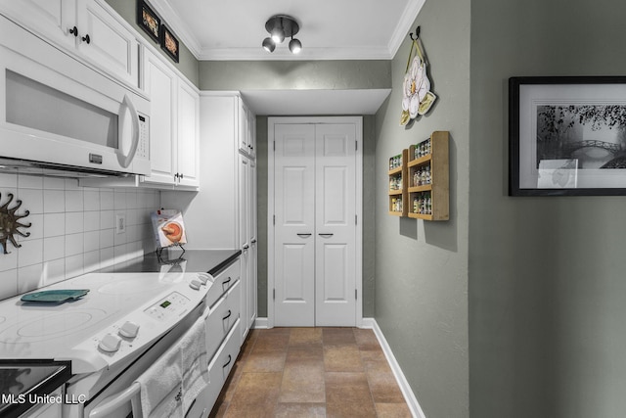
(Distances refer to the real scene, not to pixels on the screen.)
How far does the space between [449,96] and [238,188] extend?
5.71ft

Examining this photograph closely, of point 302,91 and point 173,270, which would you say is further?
point 302,91

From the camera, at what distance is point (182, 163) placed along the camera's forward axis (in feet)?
7.63

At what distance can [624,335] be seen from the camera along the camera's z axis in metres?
1.34

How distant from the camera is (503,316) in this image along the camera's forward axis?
133cm

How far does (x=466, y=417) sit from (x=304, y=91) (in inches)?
93.9

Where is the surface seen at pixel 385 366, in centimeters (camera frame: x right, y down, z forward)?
(58, 126, 261)

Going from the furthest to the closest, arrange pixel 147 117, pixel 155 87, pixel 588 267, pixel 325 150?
pixel 325 150
pixel 155 87
pixel 147 117
pixel 588 267

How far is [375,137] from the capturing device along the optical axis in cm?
338

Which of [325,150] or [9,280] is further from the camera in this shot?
[325,150]

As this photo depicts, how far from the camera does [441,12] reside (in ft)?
5.24

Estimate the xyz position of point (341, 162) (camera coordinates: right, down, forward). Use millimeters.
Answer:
(301, -479, 3385)

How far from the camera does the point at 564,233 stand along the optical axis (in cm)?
132

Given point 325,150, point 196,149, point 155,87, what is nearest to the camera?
point 155,87

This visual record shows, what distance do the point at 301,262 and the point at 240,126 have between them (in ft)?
5.00

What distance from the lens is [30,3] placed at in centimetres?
109

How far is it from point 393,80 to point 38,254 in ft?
8.26

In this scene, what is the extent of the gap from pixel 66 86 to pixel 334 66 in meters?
2.00

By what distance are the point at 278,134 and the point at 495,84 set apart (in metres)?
2.36

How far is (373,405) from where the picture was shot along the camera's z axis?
2115 mm

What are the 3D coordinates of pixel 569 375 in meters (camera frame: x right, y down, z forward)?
(1.05, 0.68, 1.33)

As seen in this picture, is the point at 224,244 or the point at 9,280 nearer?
the point at 9,280

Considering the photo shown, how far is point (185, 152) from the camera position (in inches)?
93.7
